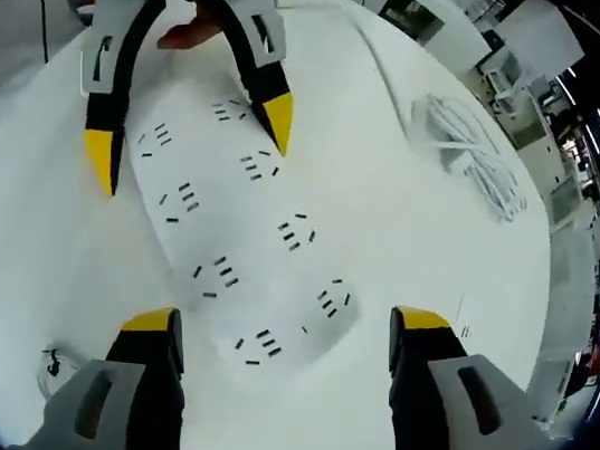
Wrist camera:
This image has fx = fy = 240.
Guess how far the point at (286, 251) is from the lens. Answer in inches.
Depth: 5 inches.

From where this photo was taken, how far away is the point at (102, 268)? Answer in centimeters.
Maybe 11 centimeters.

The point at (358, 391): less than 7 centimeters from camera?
no

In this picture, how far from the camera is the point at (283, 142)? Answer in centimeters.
16 centimeters or so.

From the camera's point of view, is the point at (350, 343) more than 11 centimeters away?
yes

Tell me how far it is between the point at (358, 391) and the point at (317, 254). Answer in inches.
Roughly 5 inches.

